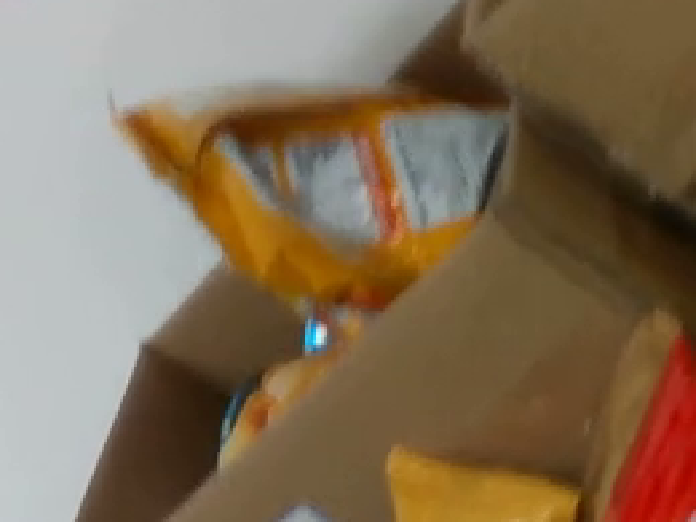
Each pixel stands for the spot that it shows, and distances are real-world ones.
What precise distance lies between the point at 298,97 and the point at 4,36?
191mm

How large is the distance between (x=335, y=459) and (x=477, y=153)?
120 millimetres

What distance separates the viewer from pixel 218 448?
0.806m

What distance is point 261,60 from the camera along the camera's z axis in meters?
0.718

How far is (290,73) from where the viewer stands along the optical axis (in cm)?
72.1

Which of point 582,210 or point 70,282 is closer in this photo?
point 582,210

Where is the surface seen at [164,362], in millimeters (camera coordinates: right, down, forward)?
(-91, 51, 813)

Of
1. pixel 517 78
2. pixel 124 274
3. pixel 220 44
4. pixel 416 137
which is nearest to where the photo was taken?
pixel 517 78

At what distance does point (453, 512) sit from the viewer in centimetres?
52.8

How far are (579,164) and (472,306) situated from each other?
0.205 feet

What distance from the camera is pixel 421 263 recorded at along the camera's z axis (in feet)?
1.844

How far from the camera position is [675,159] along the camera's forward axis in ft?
1.657

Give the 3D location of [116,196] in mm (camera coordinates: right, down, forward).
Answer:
(-107, -30, 763)

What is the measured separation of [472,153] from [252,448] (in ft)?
0.427

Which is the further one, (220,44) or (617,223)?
(220,44)

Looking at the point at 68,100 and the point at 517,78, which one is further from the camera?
the point at 68,100

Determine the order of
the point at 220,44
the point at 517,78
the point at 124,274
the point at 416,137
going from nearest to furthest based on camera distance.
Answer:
the point at 517,78, the point at 416,137, the point at 220,44, the point at 124,274

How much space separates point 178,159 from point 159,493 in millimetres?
246

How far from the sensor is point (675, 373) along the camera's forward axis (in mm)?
424

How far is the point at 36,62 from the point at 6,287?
125 mm

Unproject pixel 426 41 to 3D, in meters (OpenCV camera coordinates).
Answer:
(0.034, -0.094, 0.698)

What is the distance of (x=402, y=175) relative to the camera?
57.4cm

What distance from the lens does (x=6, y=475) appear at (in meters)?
0.870
